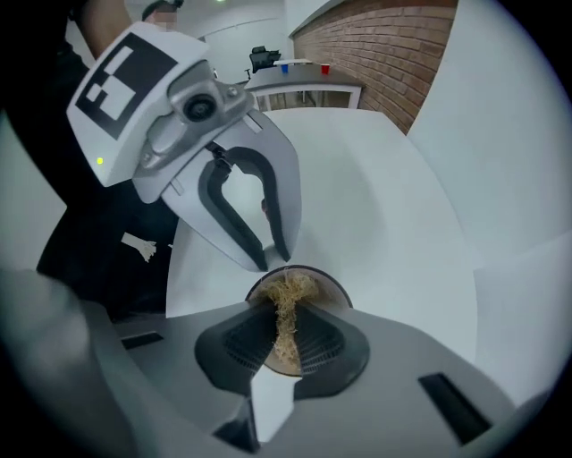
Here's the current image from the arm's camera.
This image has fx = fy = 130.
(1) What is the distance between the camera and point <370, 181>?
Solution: 22.8 cm.
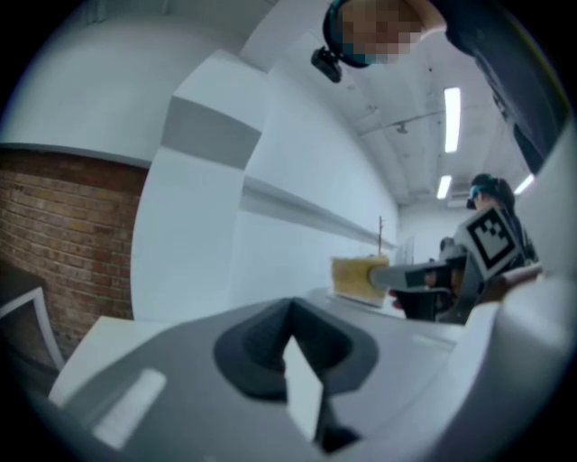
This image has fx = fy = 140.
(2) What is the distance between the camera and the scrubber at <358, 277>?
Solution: 16.7 cm.
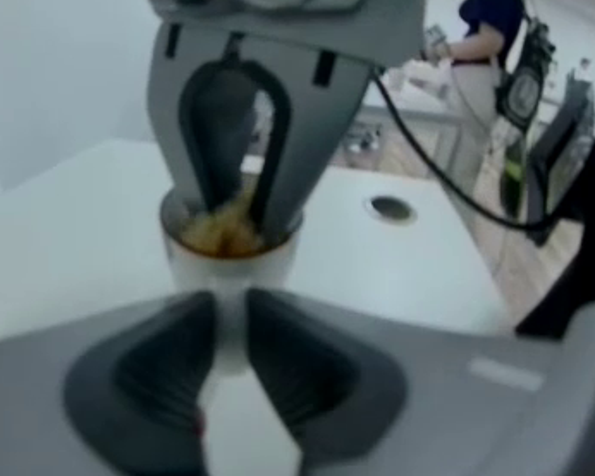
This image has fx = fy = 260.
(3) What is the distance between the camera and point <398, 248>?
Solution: 26.8 cm.
